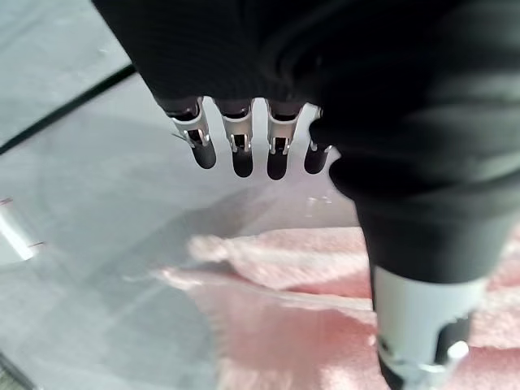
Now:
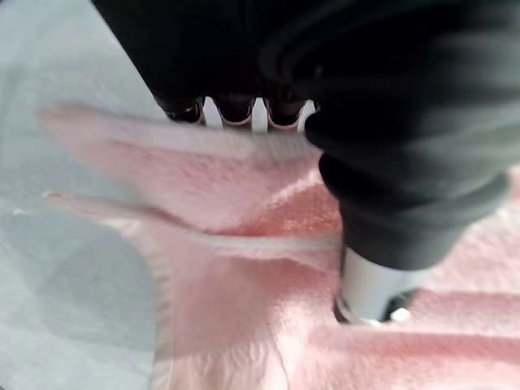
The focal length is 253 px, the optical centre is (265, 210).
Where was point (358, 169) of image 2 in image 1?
on the gripper
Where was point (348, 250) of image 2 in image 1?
on the gripper
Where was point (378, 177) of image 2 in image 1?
on the gripper
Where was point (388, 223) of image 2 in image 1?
on the gripper
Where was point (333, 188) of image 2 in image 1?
on the gripper
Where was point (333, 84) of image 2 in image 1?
on the gripper
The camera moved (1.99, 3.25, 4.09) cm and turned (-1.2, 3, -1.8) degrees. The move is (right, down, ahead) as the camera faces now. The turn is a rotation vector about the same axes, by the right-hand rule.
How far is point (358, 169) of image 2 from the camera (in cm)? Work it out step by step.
In image 1: it moves with the camera, so can't triangulate
Depth ≈ 6.4 cm
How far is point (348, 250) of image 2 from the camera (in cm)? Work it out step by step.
In image 1: it moves with the camera, so can't triangulate
Depth ≈ 9.1 cm
